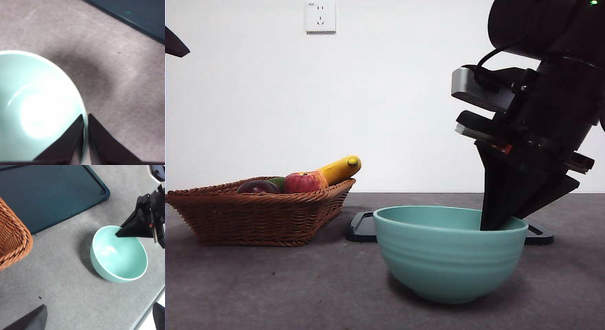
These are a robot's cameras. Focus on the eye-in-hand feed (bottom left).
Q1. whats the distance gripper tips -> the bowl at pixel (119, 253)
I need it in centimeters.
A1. ~30 cm

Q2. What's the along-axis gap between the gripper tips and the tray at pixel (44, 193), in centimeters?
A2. ~33 cm

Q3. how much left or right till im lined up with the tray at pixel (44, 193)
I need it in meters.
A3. left by 0.12 m

